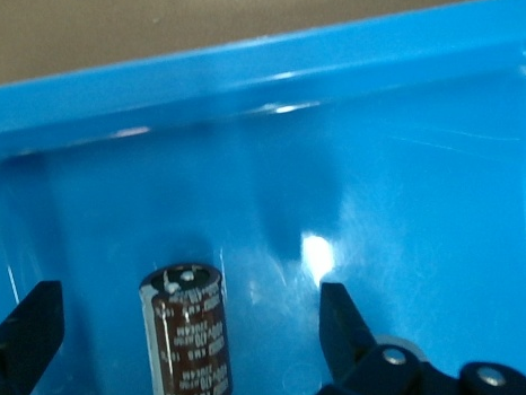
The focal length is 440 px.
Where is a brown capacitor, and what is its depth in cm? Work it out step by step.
Pixel: (187, 340)
Endpoints: (147, 340), (225, 332)
Size in the image = sqrt((225 - 147)^2 + (340 - 332)^2) = 78 px
Physical size: about 2.8 cm
Depth = focal length * physical size / size in the image = 440 * 2.8 / 78 = 15.8 cm
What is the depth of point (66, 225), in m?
0.171
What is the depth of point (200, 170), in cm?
16.8
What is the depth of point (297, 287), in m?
0.175
